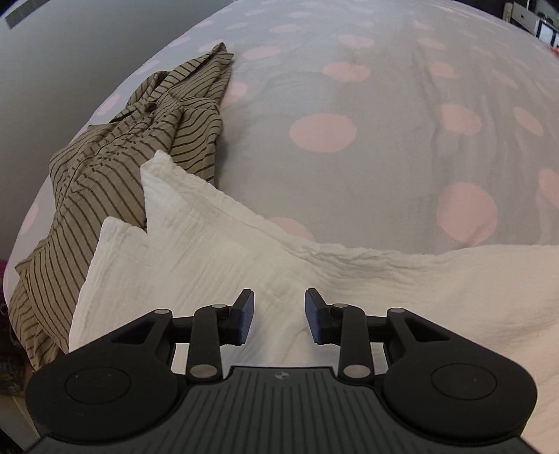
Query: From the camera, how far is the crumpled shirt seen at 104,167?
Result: 23.2cm
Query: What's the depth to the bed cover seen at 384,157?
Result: 24.6cm
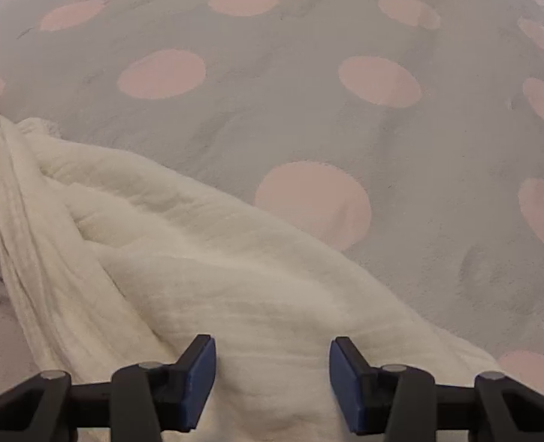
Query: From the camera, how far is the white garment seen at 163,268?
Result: 17.4cm
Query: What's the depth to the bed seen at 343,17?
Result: 42.2cm
